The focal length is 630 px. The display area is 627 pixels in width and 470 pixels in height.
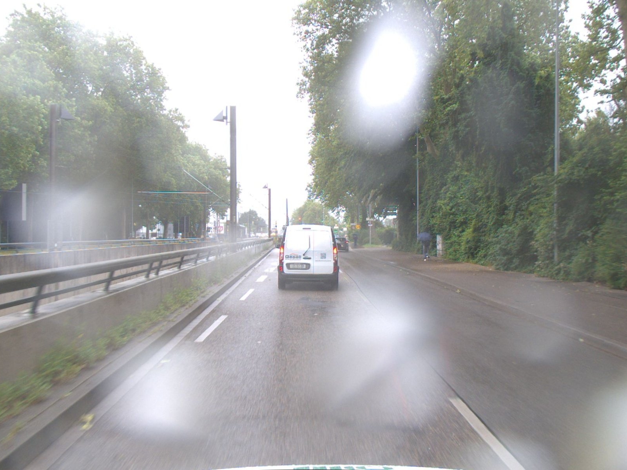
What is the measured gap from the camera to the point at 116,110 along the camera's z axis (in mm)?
65630

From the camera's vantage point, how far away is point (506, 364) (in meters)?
7.79

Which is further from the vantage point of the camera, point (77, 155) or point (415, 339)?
point (77, 155)

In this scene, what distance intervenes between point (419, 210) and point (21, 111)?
2958 cm

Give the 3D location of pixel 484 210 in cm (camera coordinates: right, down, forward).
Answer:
(875, -119, 3238)

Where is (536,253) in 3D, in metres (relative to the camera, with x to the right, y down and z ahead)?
(9.11, 0.74, 25.92)

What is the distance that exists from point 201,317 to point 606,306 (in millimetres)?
8327

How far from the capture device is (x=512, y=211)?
1071 inches

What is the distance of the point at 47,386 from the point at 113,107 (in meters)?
63.9

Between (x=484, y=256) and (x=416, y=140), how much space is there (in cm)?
2196

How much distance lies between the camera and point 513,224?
1048 inches

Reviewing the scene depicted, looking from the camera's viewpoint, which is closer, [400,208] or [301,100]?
[301,100]

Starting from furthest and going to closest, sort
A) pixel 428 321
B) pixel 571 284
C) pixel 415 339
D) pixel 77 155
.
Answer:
pixel 77 155 → pixel 571 284 → pixel 428 321 → pixel 415 339

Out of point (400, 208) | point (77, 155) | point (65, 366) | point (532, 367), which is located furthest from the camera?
point (77, 155)

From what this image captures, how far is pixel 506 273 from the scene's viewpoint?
23.9 m

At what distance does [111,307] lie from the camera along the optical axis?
7.74 metres

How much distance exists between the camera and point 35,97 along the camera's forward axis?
55.2m

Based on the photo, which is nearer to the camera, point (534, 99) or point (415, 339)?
point (415, 339)

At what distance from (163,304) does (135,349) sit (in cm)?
329

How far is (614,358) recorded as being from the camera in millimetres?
8422

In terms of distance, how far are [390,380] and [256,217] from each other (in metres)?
10.6

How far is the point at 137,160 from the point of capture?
76373 millimetres

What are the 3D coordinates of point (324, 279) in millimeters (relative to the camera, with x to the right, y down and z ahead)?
(292, 1163, 17153)
